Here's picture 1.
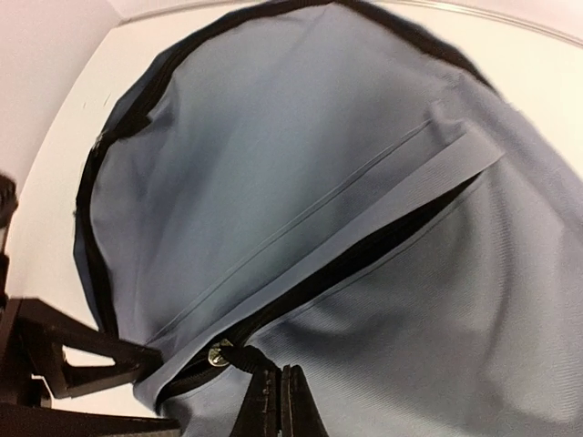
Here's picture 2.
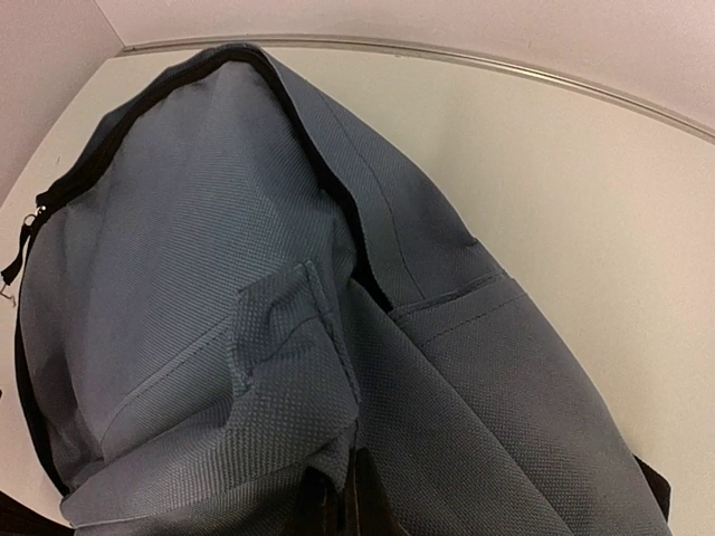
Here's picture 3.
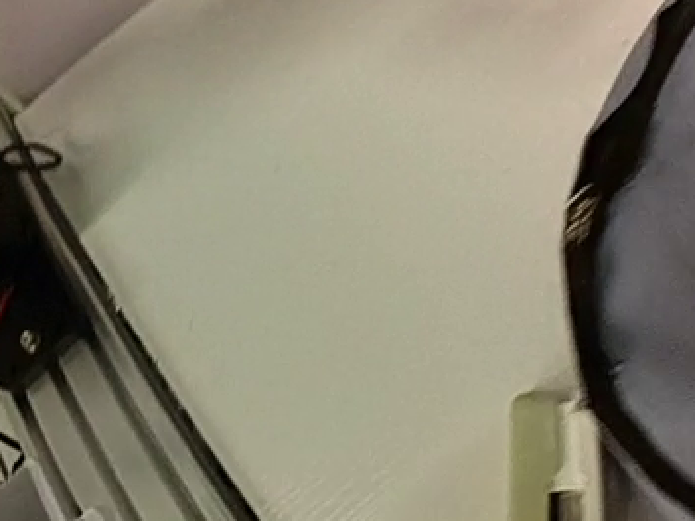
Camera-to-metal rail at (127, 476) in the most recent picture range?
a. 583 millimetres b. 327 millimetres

b.

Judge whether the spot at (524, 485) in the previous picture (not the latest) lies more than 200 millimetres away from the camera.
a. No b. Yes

a.

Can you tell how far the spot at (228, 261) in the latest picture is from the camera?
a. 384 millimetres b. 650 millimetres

a.

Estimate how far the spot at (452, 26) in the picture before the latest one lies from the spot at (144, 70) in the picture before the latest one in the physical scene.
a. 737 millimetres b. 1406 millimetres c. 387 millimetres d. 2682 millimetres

c.

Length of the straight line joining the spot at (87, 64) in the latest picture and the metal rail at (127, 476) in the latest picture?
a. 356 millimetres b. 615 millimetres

a.

